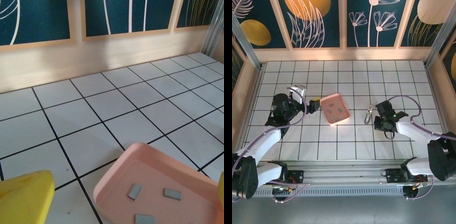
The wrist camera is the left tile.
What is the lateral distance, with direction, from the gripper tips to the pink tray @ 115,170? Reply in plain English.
The lateral move that lines the hand up with the pink tray @ 115,170 is 0.031 m left.
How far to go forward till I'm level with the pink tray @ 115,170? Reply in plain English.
Along the tool axis, the pink tray @ 115,170 sits beyond the tool tip by 0.156 m.
